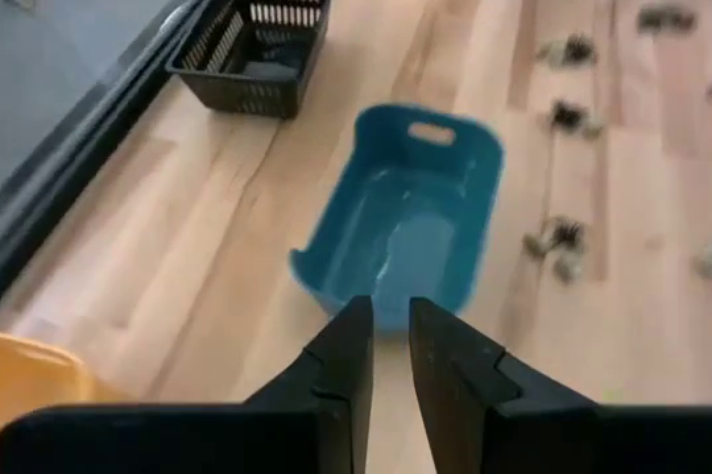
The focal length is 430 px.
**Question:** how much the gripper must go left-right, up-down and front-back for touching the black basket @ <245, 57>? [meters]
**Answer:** 0.120 to the left; 0.083 up; 0.369 forward

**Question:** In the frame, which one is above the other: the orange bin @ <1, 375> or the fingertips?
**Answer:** The fingertips.

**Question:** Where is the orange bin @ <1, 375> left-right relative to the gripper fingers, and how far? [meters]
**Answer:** 0.218 to the left

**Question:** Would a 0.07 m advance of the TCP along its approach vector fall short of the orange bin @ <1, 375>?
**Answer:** Yes.

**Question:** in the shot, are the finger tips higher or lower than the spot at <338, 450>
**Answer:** Higher.

